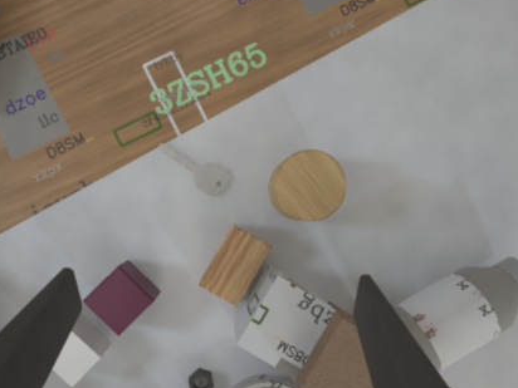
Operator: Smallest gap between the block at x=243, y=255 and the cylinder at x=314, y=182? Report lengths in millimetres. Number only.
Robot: 23
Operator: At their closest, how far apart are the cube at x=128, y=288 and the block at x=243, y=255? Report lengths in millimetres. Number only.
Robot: 28
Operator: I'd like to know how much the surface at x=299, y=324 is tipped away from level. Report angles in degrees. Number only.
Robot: 0
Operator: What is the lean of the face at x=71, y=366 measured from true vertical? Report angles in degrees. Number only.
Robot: 90
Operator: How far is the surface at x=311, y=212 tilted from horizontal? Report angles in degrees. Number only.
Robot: 2
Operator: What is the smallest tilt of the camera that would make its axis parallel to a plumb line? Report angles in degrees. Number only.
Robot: 6
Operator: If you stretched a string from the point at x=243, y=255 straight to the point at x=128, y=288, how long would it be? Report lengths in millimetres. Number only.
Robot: 75
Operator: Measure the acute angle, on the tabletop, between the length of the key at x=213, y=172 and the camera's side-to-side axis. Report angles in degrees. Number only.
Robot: 34
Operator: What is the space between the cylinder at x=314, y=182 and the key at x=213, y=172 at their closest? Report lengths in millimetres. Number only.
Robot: 29
